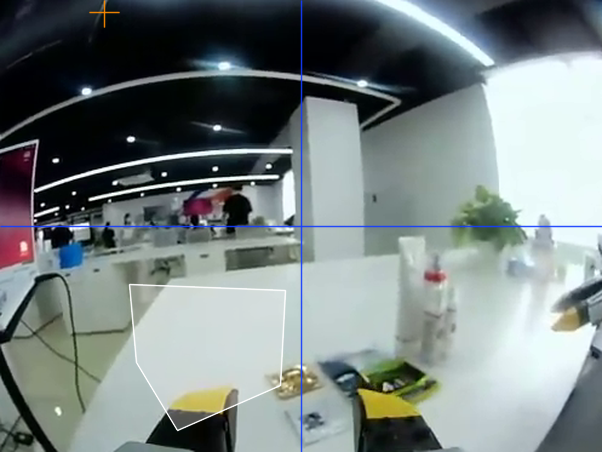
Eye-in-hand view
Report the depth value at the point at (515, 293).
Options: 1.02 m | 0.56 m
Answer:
0.56 m
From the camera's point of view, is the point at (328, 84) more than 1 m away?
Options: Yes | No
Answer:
Yes
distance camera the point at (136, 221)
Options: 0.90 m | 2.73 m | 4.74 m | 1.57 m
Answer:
4.74 m
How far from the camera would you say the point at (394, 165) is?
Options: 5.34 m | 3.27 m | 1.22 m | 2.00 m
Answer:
3.27 m
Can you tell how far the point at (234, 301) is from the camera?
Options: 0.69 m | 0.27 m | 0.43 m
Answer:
0.69 m
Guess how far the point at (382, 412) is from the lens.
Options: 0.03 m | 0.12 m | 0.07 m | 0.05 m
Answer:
0.07 m
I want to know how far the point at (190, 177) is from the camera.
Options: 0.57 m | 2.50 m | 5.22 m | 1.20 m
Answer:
5.22 m
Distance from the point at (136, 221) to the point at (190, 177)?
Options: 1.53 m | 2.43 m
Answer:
1.53 m
